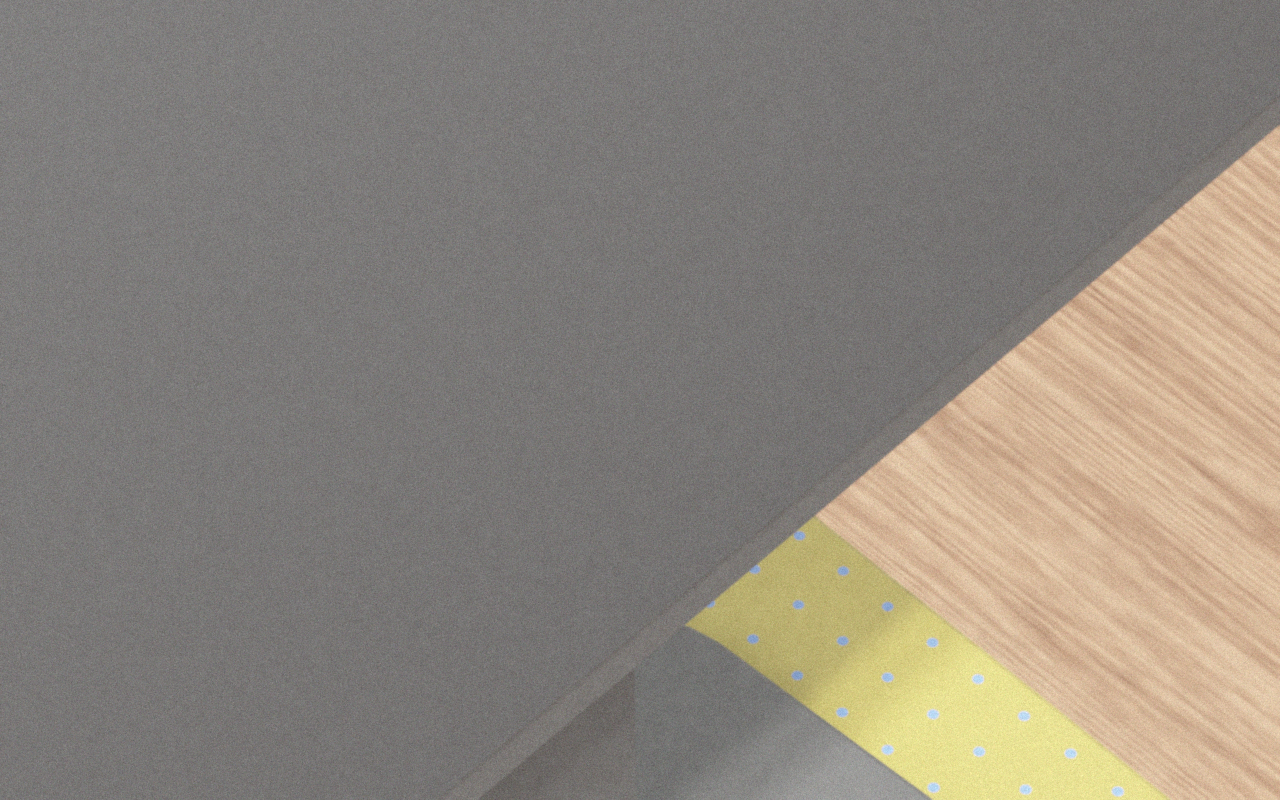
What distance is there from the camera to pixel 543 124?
797 mm

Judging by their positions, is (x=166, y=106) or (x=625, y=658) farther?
(x=625, y=658)

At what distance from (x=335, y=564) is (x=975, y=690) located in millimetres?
309

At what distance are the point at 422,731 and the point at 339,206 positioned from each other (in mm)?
144

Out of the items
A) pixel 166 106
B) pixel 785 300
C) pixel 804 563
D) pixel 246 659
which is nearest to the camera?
pixel 166 106

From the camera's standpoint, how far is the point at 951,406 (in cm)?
225.4

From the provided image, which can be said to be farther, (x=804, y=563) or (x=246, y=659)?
(x=804, y=563)

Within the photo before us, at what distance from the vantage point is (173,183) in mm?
726

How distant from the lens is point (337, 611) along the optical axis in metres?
0.831

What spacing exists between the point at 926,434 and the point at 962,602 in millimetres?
98

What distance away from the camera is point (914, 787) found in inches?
42.27

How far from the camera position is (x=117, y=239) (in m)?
0.723

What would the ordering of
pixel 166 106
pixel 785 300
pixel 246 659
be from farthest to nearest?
pixel 785 300 > pixel 246 659 > pixel 166 106

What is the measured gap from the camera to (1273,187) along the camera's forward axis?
2.341m

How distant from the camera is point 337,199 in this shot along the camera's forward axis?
762 millimetres

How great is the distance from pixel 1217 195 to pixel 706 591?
4.707ft

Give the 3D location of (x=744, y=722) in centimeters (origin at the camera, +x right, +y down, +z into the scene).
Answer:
(2.3, 7.1, 108.4)

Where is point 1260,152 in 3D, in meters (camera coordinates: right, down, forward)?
(0.296, -0.118, 2.356)

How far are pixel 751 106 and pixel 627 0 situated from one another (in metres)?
0.056

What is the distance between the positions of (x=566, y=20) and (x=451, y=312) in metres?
0.054

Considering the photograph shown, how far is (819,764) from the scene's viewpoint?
1077mm

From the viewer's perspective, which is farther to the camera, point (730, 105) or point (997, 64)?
point (997, 64)

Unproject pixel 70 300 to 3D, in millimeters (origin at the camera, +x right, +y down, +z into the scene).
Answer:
(-83, -15, 722)
